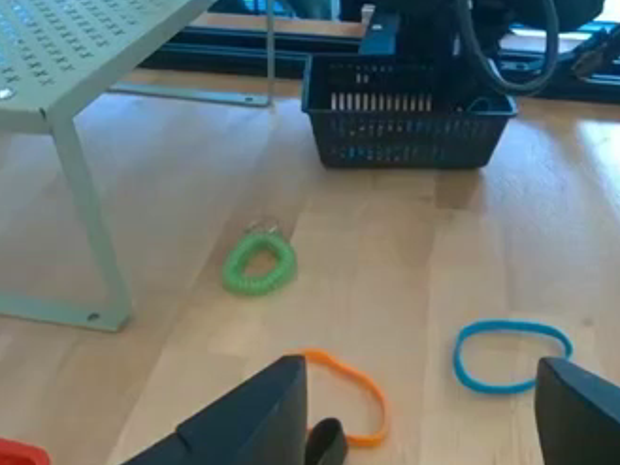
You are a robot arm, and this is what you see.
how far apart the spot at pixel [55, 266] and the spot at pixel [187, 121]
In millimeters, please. They're about 202 millimetres apart.
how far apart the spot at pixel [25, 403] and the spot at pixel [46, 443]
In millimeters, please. They're about 29 millimetres apart.
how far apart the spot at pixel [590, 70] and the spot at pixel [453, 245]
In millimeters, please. They're about 278 millimetres apart.
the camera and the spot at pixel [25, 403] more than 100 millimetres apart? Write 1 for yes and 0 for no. 1
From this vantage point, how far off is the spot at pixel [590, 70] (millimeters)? It's 554 millimetres away.
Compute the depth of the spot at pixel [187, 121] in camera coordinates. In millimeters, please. Approximately 547 millimetres.
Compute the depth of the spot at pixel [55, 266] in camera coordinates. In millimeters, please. 389 millimetres from the camera.
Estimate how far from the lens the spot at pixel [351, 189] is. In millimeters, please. Approximately 454 millimetres.
